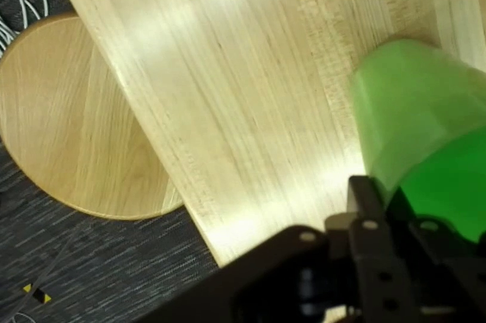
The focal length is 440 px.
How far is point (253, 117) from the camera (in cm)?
30.7
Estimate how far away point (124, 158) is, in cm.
67.4
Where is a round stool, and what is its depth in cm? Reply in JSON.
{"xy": [81, 123], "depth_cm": 64.9}
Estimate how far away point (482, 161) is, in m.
0.207
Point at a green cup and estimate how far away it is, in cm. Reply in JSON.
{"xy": [421, 93], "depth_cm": 17.5}
